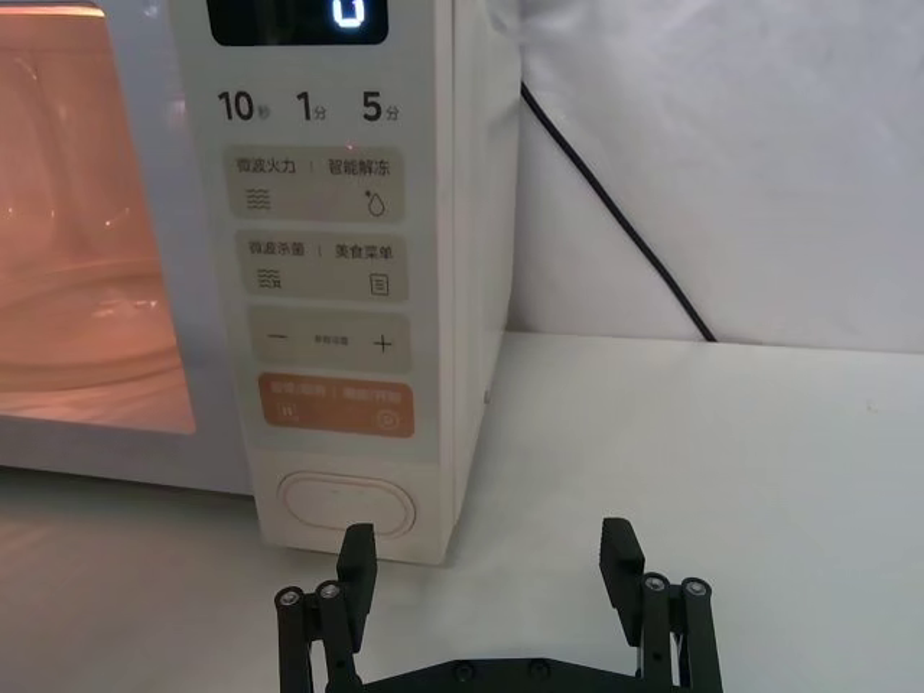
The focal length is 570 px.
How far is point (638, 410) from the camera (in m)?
0.379
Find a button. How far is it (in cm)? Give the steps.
Location: (345, 506)
Edge pixels: (278, 496), (415, 511)
Size in the image = √((415 − 278)² + (511 − 496)²) = 138 px
Physical size ≈ 5.7 cm
Distance from the camera = focal length × physical size ÷ size in the image = 570 × 5.7 ÷ 138 = 23.5 cm
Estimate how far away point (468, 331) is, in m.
0.238
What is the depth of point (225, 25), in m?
0.160
